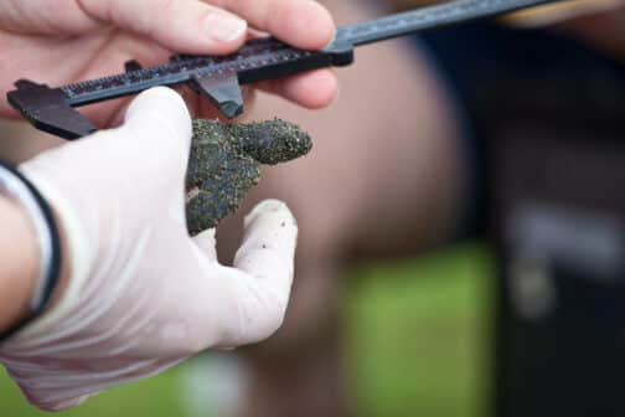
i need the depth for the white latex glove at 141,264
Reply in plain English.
In this image, the depth of the white latex glove at 141,264 is roughly 0.460 m.
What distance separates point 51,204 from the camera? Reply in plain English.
In camera coordinates, point 51,204 has a depth of 0.438 m.
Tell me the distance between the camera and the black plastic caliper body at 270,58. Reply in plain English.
In this image, the depth of the black plastic caliper body at 270,58 is roughly 0.576 m.
